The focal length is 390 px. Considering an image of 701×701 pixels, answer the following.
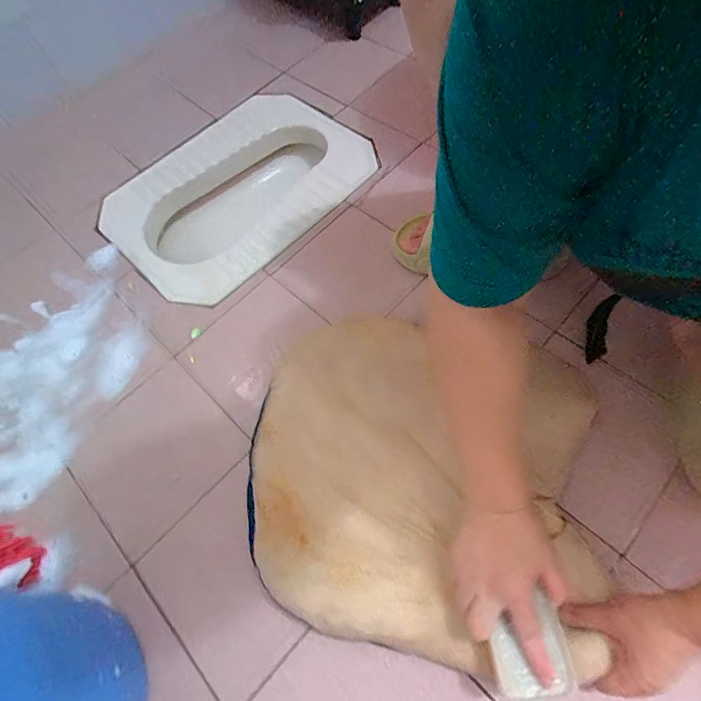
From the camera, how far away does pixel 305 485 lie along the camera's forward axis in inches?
19.18

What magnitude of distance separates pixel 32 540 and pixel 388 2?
133.6 cm

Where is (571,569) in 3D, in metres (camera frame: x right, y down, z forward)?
(0.230, 0.227, 0.405)

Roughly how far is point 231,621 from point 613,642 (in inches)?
15.28

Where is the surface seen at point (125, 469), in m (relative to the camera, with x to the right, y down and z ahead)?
(-0.304, 0.161, 0.526)

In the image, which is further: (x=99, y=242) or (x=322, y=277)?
(x=99, y=242)

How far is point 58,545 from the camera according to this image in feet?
1.58

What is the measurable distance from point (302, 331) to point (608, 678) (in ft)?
1.71

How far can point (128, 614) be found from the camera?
45.1 centimetres

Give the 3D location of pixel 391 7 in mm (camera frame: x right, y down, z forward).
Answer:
(107, -905, 1029)

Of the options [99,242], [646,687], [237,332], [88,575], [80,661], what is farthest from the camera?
[99,242]

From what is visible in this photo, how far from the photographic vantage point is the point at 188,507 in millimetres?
509

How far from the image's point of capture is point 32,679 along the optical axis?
0.41 metres

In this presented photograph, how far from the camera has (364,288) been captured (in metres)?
0.64

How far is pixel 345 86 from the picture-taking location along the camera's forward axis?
3.327 ft

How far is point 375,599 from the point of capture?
417 mm

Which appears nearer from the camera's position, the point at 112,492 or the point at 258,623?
the point at 258,623

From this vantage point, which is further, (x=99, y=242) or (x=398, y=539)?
(x=99, y=242)

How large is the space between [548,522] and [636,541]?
12.9 centimetres

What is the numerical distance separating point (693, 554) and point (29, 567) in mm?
754

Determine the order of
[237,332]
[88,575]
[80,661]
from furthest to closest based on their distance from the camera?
[237,332], [88,575], [80,661]

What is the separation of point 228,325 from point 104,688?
45.4 cm

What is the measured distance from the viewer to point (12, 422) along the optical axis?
56.1 cm
